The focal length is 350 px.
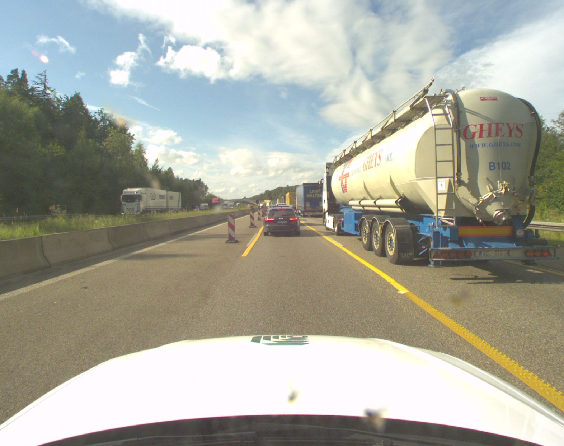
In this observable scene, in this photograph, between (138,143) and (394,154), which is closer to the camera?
(394,154)

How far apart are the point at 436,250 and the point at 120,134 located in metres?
62.9

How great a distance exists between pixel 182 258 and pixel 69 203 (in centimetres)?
4358

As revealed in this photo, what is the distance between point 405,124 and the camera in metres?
8.27

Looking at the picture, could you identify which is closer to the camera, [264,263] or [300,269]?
[300,269]

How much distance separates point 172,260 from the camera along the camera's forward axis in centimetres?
987

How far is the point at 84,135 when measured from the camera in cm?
5152

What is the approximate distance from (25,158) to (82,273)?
34846mm

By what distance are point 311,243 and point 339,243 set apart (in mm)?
1099

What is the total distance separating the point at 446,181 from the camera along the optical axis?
6.76 meters

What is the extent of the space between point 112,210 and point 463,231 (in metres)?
60.1

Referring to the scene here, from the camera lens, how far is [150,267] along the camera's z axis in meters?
8.69

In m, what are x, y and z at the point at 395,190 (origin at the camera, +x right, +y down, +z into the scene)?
(2.82, -0.81, 8.68)

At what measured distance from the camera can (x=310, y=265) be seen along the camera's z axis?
8.90 metres

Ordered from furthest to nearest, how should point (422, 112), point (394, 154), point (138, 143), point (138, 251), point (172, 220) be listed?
point (138, 143)
point (172, 220)
point (138, 251)
point (394, 154)
point (422, 112)

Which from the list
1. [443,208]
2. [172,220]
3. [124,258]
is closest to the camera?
[443,208]

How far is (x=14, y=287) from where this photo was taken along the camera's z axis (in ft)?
22.0

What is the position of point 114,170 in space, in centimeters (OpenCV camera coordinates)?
(-2824, -887, 5803)

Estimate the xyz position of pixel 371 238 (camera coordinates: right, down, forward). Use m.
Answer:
(2.82, 0.48, 11.05)

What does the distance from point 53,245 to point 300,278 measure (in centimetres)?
700

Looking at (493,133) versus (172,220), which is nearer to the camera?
(493,133)

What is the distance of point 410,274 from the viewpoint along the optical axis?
7.49 metres

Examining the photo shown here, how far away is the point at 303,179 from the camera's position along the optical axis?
1573 inches
